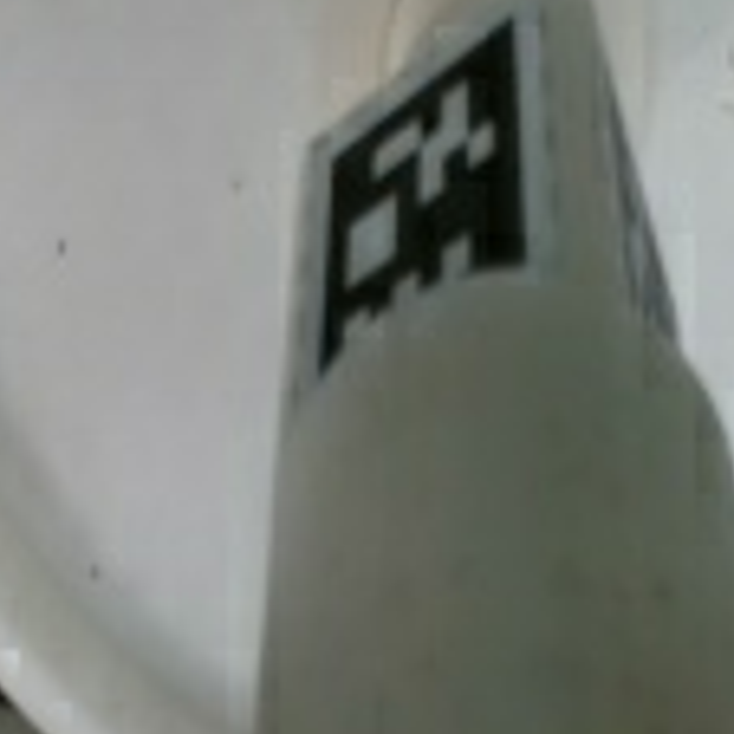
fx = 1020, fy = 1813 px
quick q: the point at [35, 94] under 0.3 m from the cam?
Yes

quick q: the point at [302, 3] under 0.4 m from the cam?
Yes

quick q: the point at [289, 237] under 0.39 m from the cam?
Yes

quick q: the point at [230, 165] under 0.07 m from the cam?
No

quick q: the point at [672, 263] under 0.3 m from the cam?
Yes

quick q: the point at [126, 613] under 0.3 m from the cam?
Yes

